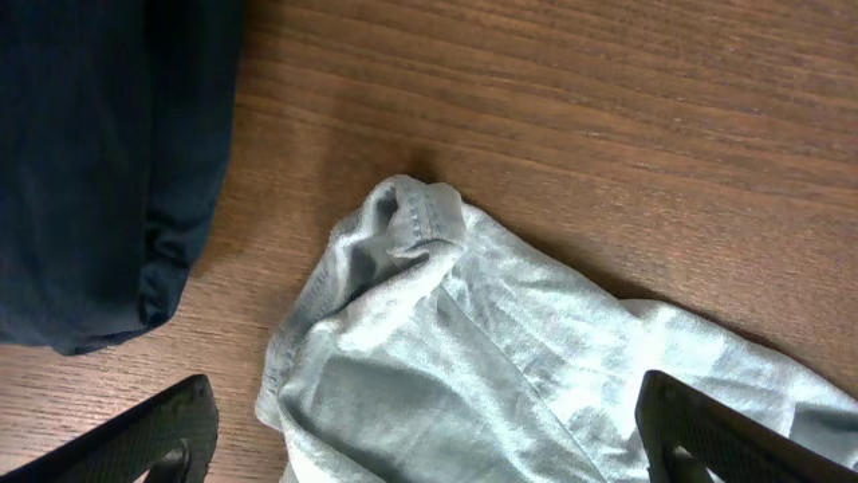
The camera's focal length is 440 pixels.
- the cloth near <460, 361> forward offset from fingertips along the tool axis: 2.1 in
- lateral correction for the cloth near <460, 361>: Right
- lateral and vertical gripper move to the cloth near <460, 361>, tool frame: 0.4 in right; 1.5 in down
